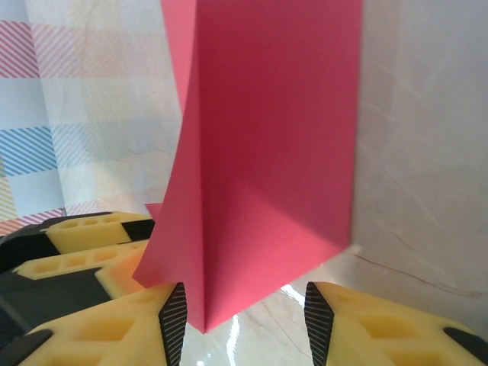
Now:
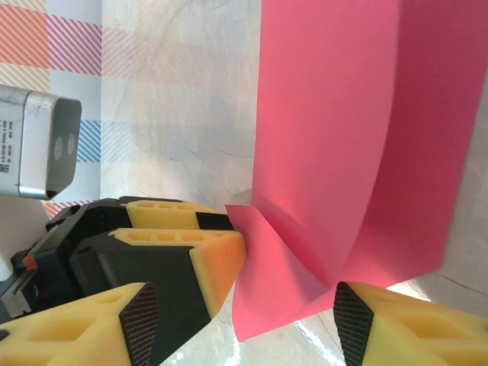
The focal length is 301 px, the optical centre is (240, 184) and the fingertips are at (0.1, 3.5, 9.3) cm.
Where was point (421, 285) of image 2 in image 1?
[337, 265]
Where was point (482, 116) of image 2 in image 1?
[364, 96]
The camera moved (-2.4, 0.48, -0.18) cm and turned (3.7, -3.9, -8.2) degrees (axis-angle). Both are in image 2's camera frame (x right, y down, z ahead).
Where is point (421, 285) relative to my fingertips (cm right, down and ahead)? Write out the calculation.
Match in image 1: (337, 265)
Lens distortion: small
With the camera's turn undone = (337, 265) rotated by (-3.7, 3.9, 8.2) degrees = (348, 304)
Shift in x = 348 - 421 = -73 px
Pixels from centre = 348 - 240 = 108 px
Depth = (focal length * move right - pixels from centre * move ahead) / shift = (301 * (-2.4) - 108 * (-0.18)) / (-73) = (-722.4 - (-19.44)) / (-73) = -702.96 / (-73) = 9.6 cm
Right of the camera = (x - centre x) * depth / focal length = (421 - 240) * 9.6 / 301 = 5.8 cm
Down from the camera = (y - centre y) * depth / focal length = (285 - 184) * 9.6 / 301 = 3.2 cm
Offset = (right, down, depth) - fingertips = (5.8, 3.2, 9.6) - (0.1, 3.5, 9.3) = (5.7, -0.3, 0.3) cm
Between the fingers? no
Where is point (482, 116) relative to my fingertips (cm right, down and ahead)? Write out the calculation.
Match in image 1: (364, 96)
Lens distortion: small
With the camera's turn undone = (364, 96) rotated by (-3.7, 3.9, 8.2) degrees = (397, 134)
Shift in x = 397 - 482 = -85 px
Pixels from centre = 397 - 240 = 157 px
Depth = (focal length * move right - pixels from centre * move ahead) / shift = (301 * (-2.4) - 157 * (-0.18)) / (-85) = (-722.4 - (-28.26)) / (-85) = -694.14 / (-85) = 8.2 cm
Right of the camera: about 6.7 cm
Down from the camera: about -1.9 cm
Offset = (right, down, depth) - fingertips = (6.7, -1.9, 8.2) - (0.1, 3.5, 9.3) = (6.6, -5.4, -1.1) cm
Between the fingers? no
